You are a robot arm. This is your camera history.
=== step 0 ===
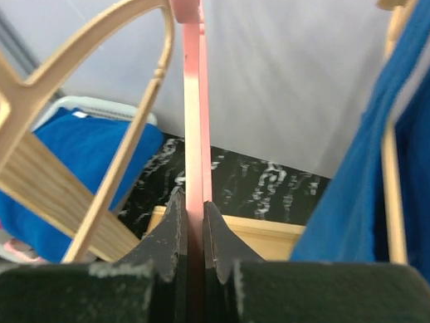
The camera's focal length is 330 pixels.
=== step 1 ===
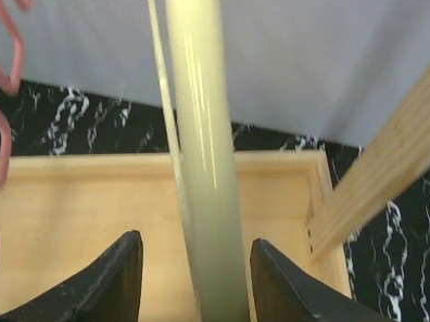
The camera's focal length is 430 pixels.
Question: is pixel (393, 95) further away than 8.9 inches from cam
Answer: Yep

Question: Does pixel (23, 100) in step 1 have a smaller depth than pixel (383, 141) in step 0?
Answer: Nope

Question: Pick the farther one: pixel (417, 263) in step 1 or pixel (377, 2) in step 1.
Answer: Pixel (417, 263) in step 1

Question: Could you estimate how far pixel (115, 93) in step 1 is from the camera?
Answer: 25.4 inches

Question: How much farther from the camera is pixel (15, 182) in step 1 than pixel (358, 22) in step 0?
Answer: 8.1 inches

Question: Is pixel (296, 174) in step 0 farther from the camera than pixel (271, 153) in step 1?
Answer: Yep

